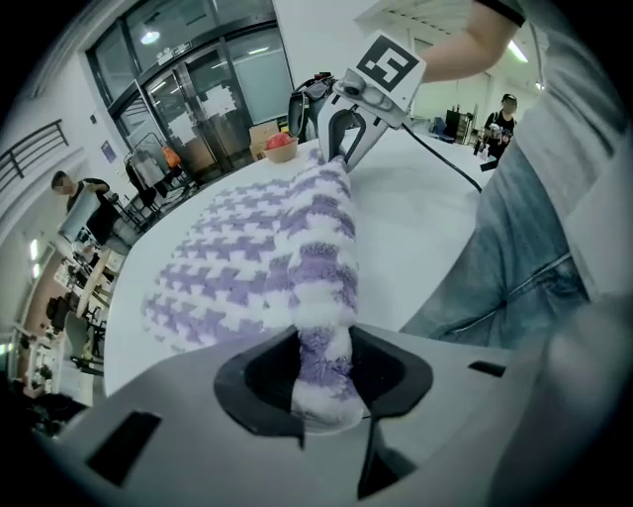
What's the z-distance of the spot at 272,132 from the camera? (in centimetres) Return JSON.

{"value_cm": 335.6}

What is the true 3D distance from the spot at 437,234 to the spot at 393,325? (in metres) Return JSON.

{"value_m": 0.153}

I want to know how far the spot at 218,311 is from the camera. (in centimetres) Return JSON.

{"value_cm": 16.8}

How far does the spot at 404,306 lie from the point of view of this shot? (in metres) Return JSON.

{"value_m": 0.143}

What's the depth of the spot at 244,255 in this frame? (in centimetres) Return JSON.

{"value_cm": 21.8}

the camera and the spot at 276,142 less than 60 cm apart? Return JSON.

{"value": true}

